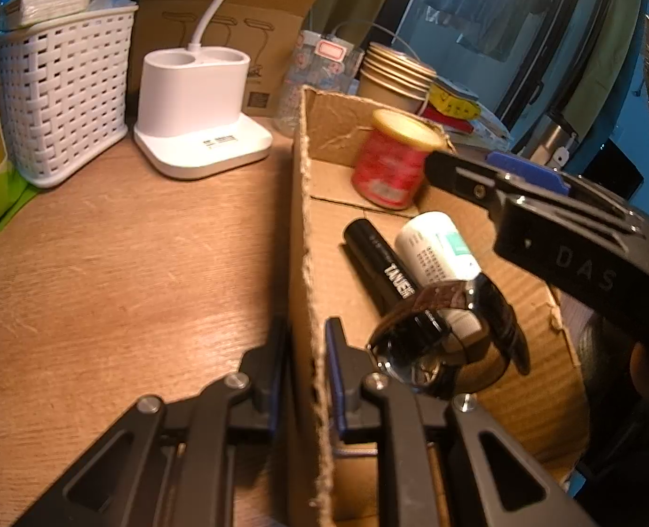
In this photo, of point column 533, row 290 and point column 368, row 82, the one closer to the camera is point column 533, row 290.
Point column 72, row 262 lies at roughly 4.4 inches from the camera.
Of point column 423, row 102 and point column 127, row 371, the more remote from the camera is point column 423, row 102.
